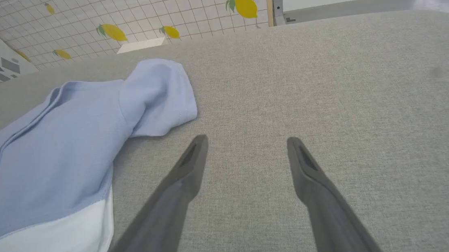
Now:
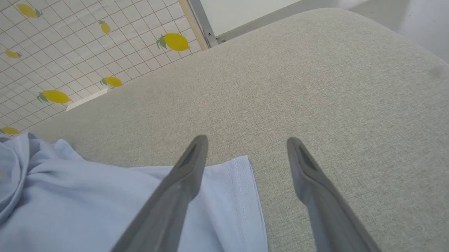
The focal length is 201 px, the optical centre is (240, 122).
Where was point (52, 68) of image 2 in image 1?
[118, 2]
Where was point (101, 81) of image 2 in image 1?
[161, 28]
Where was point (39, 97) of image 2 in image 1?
[98, 29]
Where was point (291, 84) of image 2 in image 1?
[414, 88]
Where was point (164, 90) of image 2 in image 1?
[255, 55]
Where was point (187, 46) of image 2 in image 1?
[255, 15]
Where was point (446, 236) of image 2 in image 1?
out of view
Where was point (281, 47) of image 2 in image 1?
[400, 42]
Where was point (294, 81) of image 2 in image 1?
[419, 85]
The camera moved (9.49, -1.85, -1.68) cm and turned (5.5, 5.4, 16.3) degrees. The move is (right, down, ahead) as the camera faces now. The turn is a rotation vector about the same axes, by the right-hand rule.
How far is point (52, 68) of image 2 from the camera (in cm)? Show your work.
Same point in image 1: (118, 2)
Lens distortion: too large to triangulate
Estimated depth ≈ 76.1 cm
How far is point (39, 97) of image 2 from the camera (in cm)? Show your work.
Same point in image 1: (98, 29)
Lens distortion: too large to triangulate
Estimated depth ≈ 82.8 cm
